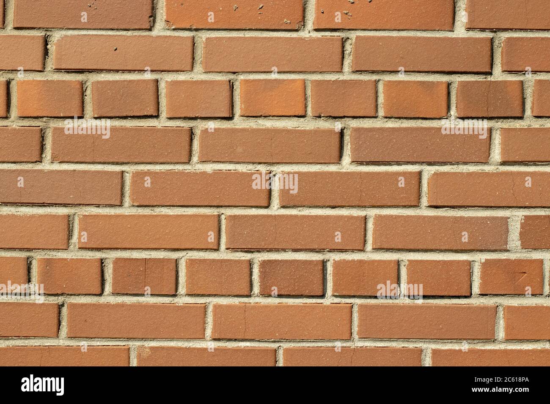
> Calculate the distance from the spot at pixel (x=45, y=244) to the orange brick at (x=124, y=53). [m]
0.370 meters
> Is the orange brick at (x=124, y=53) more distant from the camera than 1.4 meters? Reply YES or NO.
NO
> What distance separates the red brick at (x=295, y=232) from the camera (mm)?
991 millimeters
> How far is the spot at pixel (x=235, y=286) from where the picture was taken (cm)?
100.0 centimeters
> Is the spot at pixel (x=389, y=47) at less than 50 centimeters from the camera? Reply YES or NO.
NO
